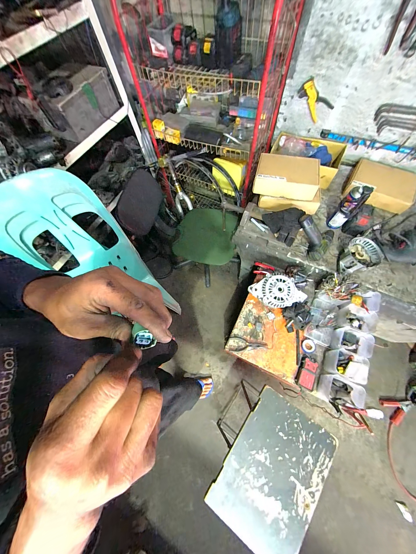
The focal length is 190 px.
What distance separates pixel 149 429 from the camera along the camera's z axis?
0.475 feet

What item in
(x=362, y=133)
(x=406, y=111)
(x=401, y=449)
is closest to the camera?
(x=406, y=111)

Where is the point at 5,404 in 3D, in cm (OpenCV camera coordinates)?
(-19.0, 12.0, 18.3)

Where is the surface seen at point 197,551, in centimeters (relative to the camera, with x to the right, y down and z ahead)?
(-4.9, 135.1, 96.1)

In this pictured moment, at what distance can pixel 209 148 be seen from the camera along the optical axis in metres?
1.067

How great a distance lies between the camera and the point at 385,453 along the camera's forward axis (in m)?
1.028

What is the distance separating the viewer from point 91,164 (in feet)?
3.752

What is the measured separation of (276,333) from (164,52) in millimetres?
1409

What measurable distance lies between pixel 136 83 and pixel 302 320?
53.52 inches

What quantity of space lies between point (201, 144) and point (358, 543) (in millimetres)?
2205

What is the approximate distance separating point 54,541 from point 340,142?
144.6cm

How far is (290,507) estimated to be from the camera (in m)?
0.595

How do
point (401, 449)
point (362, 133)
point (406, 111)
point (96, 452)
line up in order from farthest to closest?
1. point (401, 449)
2. point (362, 133)
3. point (406, 111)
4. point (96, 452)

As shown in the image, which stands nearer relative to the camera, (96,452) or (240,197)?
(96,452)

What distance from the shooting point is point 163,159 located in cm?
116.0

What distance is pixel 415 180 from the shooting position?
0.856 metres

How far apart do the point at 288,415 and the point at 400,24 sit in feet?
4.559

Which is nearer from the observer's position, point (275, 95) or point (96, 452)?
point (96, 452)

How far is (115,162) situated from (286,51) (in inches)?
40.90

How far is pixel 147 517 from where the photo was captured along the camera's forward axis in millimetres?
1014

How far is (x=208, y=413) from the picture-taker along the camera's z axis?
1.160 m

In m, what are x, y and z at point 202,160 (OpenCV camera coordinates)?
(-0.032, -0.720, 1.159)

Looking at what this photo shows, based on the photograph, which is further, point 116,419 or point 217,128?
point 217,128
